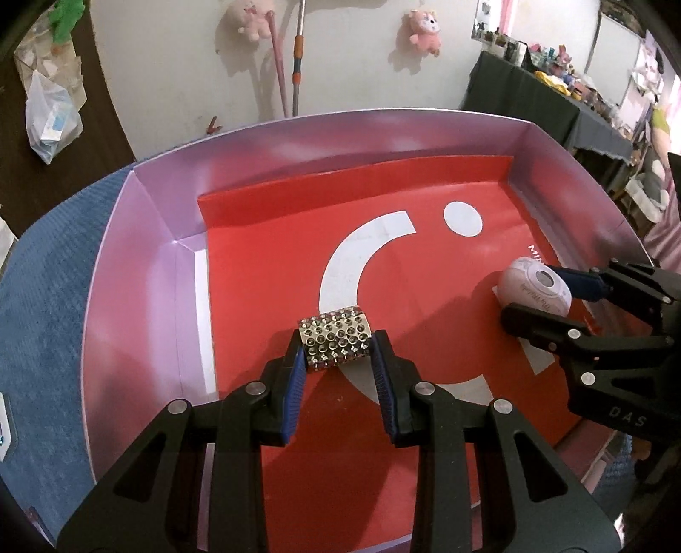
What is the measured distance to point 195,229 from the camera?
0.162 m

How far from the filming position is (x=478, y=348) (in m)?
0.129

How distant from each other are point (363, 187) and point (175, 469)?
179mm

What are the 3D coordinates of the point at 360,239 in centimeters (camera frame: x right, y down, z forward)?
(1.4, -2.0, 16.5)

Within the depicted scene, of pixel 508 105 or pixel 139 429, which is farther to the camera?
pixel 508 105

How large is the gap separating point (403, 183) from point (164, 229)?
172mm

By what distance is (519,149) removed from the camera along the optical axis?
18.6 centimetres

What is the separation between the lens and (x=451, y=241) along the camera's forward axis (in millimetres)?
168

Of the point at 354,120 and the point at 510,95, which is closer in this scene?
the point at 354,120

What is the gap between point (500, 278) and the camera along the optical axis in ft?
0.455

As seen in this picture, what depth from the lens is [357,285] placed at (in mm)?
149

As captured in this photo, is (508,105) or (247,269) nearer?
(247,269)

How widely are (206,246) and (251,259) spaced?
0.037m

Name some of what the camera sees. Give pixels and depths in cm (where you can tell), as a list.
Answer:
- pink-walled box (140, 255): 11.3 cm
- cluttered dark table (549, 106)
- lilac case (531, 287): 12.0 cm
- small studded silver cylinder (335, 339): 10.9 cm

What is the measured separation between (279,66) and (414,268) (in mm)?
1082

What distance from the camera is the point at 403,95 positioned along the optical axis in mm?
1114

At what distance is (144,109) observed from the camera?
777 millimetres

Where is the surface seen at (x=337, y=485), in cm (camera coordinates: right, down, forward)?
(0.0, 9.8, 9.1)
